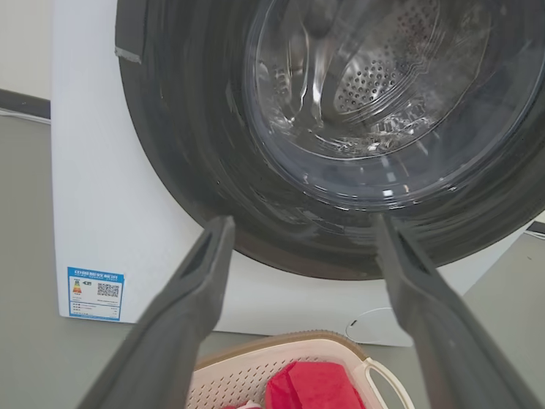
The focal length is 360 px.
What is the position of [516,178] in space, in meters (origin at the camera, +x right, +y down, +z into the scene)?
(0.284, -0.029, 0.383)

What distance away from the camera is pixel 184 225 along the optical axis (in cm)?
43.0

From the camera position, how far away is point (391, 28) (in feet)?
1.076

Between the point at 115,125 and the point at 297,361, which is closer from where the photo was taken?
the point at 115,125

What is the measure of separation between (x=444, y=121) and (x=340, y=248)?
194 millimetres

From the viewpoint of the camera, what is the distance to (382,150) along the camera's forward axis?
408 mm

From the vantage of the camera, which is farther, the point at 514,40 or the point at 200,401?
the point at 200,401

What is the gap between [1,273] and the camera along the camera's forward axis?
22.77 inches

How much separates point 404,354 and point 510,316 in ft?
1.182

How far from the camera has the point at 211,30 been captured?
285 millimetres

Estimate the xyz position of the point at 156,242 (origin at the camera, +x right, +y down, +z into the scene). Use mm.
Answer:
(-137, 45, 446)

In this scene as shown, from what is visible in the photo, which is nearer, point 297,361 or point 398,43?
point 398,43

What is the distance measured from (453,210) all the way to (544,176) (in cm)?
10.9

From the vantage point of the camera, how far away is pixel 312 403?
43.3 centimetres

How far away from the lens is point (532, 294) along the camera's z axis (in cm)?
89.5

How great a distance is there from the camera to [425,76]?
14.26 inches

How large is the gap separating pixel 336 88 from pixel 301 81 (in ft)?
0.131

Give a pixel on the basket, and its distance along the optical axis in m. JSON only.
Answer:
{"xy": [241, 378], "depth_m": 0.447}
